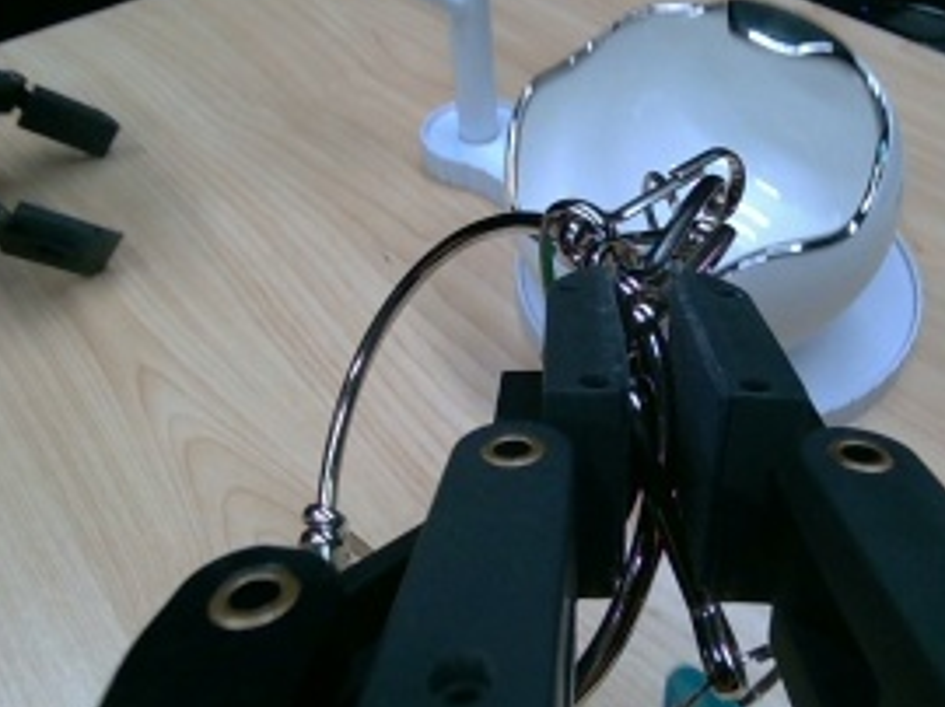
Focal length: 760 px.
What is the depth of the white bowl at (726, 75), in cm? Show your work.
Actual size ≈ 13.6 cm
Edges: (561, 63), (895, 234)
Apparent size = √((895 − 561)² + (234 − 63)²) = 375 px
Depth = focal length × actual size ÷ apparent size = 760 × 13.6 ÷ 375 = 27.6 cm
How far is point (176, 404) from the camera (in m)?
0.29
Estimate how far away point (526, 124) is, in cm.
27.4
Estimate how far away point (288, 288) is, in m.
0.33
